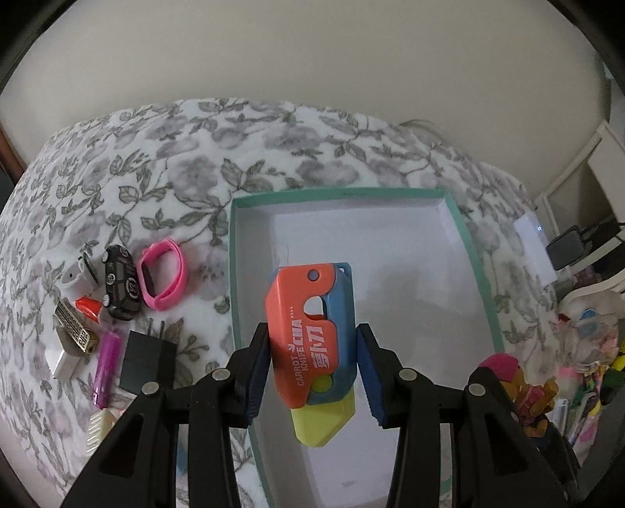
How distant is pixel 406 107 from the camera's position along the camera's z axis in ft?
1.020

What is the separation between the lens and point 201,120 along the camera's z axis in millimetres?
283

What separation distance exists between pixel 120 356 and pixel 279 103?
39.2 cm

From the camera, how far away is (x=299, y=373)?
0.325 feet

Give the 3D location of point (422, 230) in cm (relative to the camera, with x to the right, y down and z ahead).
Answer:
(11.8, -4.1, 23.6)

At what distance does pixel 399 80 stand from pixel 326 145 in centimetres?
18.1

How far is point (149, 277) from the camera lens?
182mm

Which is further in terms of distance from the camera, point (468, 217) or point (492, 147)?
point (492, 147)

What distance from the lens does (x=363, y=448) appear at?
15.1 centimetres

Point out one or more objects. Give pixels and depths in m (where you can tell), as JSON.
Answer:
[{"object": "pink band", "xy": [162, 276]}, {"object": "black toy car", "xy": [120, 281], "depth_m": 0.155}, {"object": "teal-rimmed box", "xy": [461, 235], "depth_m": 0.218}, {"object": "floral cloth", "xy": [175, 156], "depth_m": 0.250}, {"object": "orange-and-blue carrot knife toy", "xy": [312, 340], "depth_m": 0.101}]

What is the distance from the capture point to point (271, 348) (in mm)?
104

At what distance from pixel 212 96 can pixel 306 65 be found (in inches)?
7.09

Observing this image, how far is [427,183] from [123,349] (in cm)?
38.4

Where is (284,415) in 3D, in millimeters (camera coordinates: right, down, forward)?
(-20, 113, 158)

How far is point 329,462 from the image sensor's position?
0.145 m

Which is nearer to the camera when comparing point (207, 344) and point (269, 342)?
point (269, 342)

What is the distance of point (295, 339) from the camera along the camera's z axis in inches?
3.93
